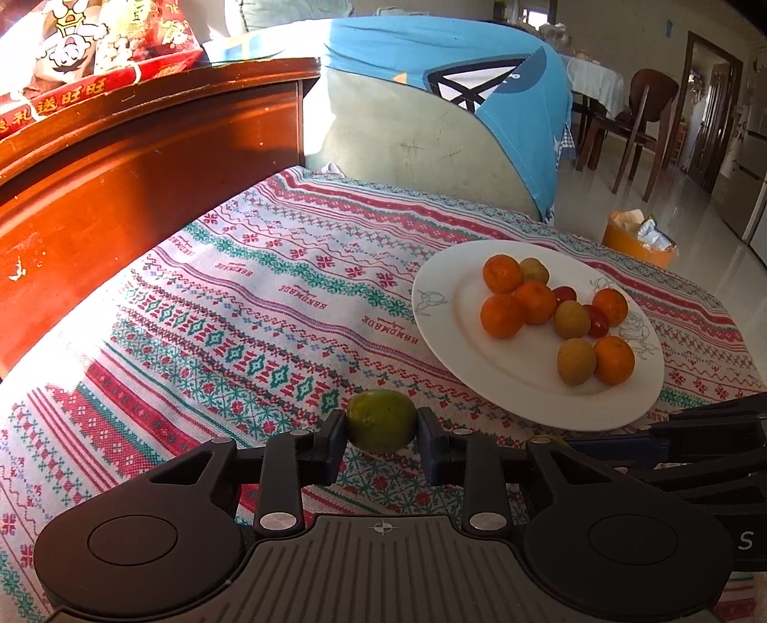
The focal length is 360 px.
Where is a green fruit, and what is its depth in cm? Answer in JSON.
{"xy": [382, 420], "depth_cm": 13.4}
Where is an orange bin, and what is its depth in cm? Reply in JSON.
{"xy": [616, 238], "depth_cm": 65.1}
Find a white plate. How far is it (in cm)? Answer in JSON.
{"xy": [515, 373], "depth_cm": 20.8}
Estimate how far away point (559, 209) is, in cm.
138.5
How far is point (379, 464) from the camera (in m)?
0.168
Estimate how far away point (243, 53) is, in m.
0.371
